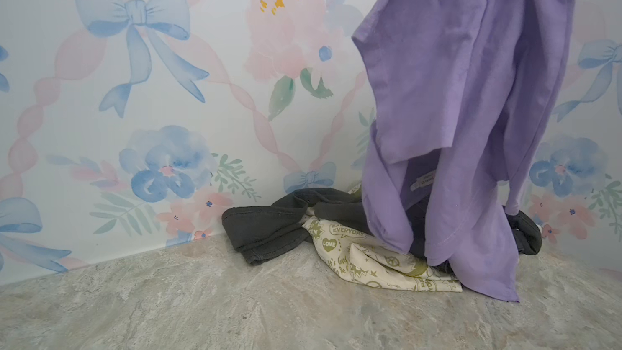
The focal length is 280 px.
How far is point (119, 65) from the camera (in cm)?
43.0
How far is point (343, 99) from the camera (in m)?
0.644
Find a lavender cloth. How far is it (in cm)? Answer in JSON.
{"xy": [462, 37], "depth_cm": 28.5}
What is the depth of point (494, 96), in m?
0.313
